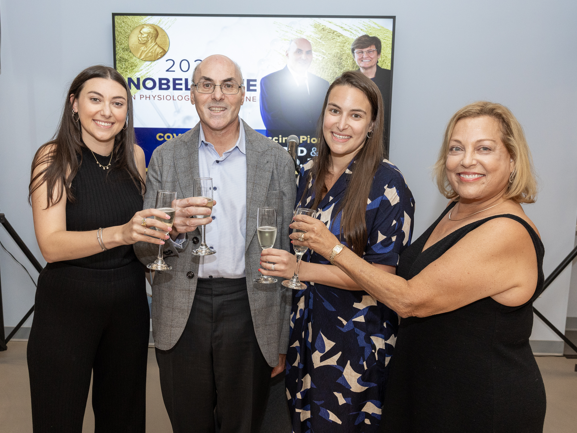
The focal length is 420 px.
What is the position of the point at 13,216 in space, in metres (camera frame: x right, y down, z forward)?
(-2.68, 0.00, 4.01)

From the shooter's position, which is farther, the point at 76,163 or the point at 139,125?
the point at 139,125

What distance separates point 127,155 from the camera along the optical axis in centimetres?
210

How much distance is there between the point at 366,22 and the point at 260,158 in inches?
91.5

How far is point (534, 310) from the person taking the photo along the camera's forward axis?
12.9ft

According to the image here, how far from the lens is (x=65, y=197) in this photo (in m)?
1.84

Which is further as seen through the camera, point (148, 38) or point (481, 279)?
point (148, 38)

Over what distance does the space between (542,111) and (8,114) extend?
195 inches

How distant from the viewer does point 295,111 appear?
3.80 metres

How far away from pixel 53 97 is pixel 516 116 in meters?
4.37

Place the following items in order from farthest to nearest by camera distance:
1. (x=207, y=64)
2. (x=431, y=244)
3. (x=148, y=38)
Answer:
(x=148, y=38)
(x=207, y=64)
(x=431, y=244)

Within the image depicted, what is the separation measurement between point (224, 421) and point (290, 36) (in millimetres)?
3094

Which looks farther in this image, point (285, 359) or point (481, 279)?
point (285, 359)

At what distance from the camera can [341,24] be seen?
12.0ft

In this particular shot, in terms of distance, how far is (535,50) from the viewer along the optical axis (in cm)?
382

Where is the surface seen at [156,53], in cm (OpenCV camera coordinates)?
(-116, -144, 368)

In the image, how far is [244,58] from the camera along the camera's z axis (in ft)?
12.2

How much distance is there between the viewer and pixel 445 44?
12.5ft

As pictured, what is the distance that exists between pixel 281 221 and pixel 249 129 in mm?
507

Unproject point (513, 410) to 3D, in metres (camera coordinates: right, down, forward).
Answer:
(0.74, 0.64, 1.40)

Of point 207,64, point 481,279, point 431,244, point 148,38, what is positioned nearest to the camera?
point 481,279

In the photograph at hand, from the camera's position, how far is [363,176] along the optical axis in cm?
178

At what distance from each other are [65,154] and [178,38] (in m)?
2.18
